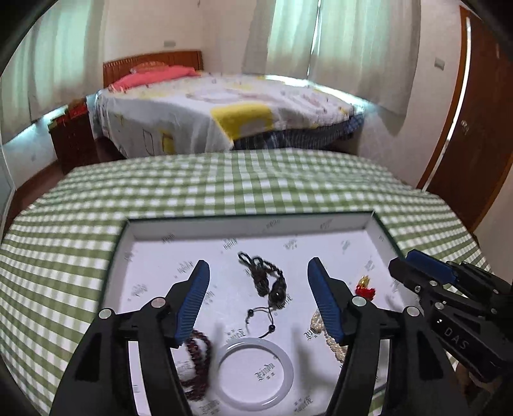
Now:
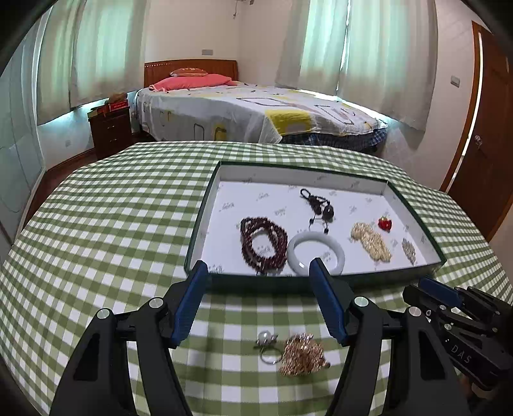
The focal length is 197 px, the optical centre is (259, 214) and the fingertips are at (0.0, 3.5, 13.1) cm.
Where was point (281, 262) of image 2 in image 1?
[202, 390]
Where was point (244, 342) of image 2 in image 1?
out of view
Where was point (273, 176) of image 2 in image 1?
[202, 230]
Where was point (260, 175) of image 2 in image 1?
[184, 231]
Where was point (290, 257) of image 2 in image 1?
[213, 382]
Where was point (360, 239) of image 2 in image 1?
[324, 330]
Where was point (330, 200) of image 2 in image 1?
[284, 262]
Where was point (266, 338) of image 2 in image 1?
out of view
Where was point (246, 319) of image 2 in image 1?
out of view
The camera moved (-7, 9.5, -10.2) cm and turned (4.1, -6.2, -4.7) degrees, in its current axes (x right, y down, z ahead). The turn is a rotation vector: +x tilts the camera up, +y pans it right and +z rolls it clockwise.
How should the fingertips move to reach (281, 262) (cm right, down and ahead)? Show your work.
Match in image 1: (202, 390)
Lens distortion: too large to triangulate
Estimated depth ~ 20.2 cm
Right of the camera ~ 2.4 cm
Down from the camera ~ 5.1 cm
From the fingertips = (right, down, depth) - fingertips = (2.4, 5.1, 20.2) - (0.0, 3.5, 13.1) = (2.4, 1.6, 7.1) cm
Would closing now pinch that exact spot? no
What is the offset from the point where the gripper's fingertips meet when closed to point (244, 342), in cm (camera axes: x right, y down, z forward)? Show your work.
Match in image 1: out of view, so can't triangulate
Estimated depth ~ 14.1 cm
Right of the camera ~ -1.2 cm
Down from the camera ~ 10.8 cm
From the fingertips = (right, down, depth) - fingertips = (-1.2, 10.8, 14.1) - (0.0, 3.5, 13.1) = (-1.2, 7.3, 1.0) cm
Would closing now pinch that exact spot? no
